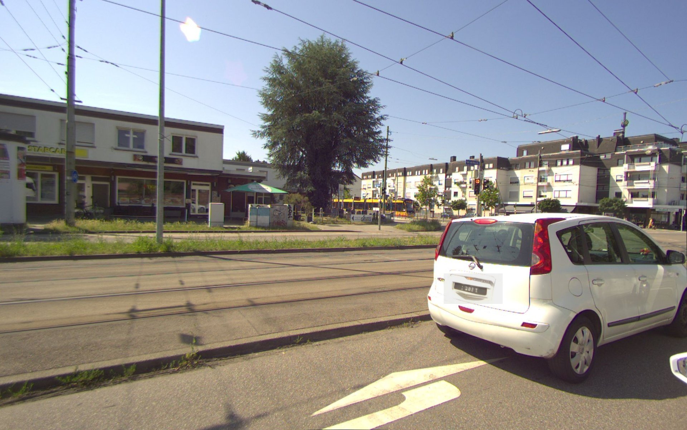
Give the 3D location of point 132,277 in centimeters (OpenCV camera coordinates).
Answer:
(-401, 108, 661)

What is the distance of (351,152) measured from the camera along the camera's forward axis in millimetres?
37465

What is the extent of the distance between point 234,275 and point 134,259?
126 inches

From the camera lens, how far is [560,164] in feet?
210

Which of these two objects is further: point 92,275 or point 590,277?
point 92,275

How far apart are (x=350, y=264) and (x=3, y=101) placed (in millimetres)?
24295

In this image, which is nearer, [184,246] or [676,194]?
[184,246]

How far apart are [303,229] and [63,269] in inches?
631

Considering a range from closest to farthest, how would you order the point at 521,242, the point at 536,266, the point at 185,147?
the point at 536,266 → the point at 521,242 → the point at 185,147

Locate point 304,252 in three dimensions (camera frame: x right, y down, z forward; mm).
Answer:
(-1311, 1049, 11151)

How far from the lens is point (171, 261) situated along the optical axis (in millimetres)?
8528

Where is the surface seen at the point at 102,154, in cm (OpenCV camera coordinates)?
(-1588, -394, 2295)

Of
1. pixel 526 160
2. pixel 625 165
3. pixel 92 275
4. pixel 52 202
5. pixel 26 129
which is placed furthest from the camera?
pixel 526 160

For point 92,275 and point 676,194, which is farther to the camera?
point 676,194

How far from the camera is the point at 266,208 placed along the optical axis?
22.6 meters

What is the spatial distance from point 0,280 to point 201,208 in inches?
1077

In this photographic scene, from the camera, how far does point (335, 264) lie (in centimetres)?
891

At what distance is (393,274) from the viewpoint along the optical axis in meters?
7.98

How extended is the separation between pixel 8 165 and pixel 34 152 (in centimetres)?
701

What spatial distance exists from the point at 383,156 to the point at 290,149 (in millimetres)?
11943

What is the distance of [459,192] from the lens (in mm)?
79299

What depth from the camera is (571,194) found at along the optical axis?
204 feet

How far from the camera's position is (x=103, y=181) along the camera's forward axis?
25.4 m
